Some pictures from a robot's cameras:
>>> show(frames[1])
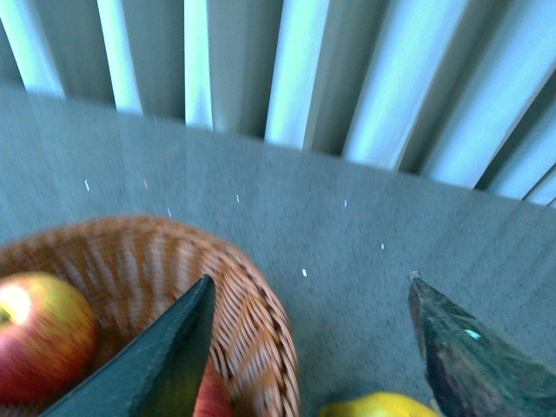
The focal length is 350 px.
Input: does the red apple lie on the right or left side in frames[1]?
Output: Left.
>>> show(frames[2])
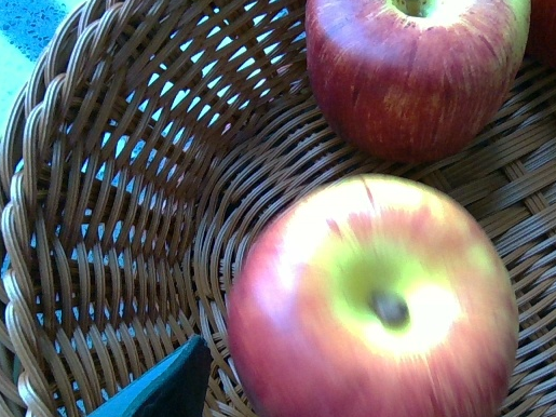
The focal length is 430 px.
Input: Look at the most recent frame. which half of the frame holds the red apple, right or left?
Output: Right.
